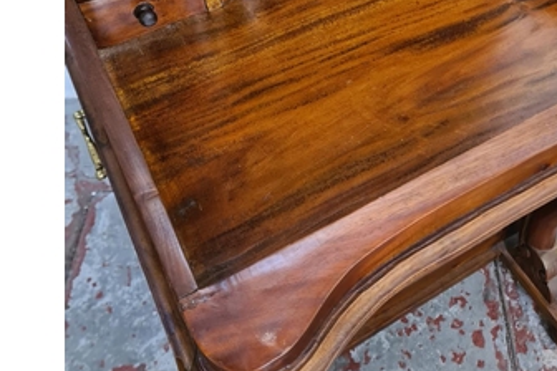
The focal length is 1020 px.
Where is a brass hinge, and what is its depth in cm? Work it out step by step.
Location: (90, 144)
Endpoints: (77, 111), (103, 178)
Span in the image = sqrt((103 - 77)^2 + (178 - 111)^2) = 72 px
True span ≈ 6.1 cm
Distance from the camera = focal length * true span / span in the image = 1020 * 6.1 / 72 = 86.4 cm
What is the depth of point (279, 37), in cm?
93.5
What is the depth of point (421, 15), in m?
0.953
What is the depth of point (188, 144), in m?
0.847
